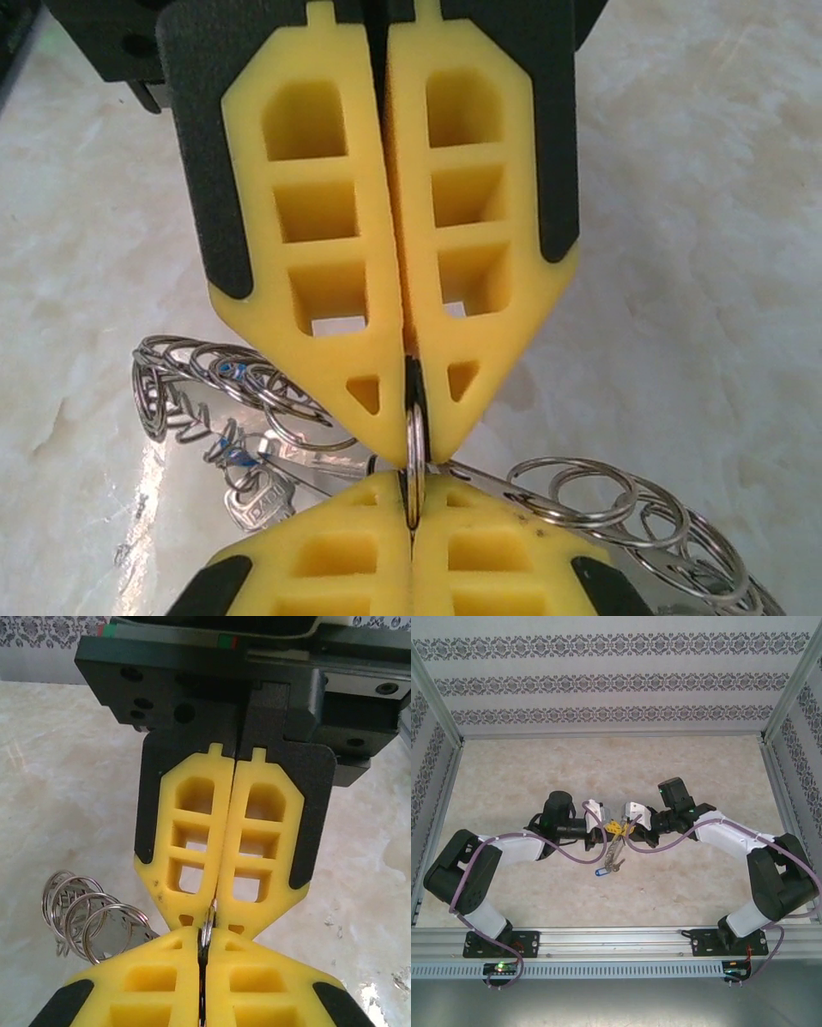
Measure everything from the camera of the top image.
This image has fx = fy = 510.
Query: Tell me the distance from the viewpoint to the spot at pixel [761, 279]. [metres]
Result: 0.260 m.
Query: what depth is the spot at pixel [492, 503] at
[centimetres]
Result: 7.9 cm.
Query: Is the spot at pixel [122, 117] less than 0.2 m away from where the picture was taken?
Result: No.
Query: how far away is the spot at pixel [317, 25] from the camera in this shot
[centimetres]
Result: 6.4 cm.
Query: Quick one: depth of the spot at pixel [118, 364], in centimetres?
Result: 22.5 cm.
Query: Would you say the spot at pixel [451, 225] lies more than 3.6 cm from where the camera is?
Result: Yes.
